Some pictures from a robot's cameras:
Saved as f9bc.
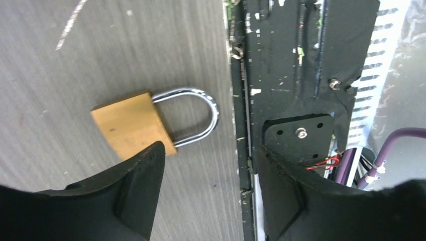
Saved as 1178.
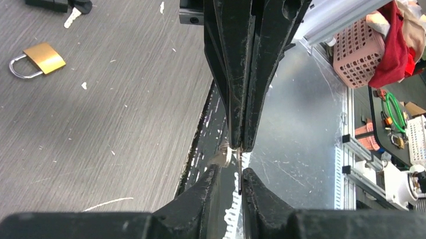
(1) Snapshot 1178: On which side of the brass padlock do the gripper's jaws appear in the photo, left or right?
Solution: right
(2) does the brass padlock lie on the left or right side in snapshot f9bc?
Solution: left
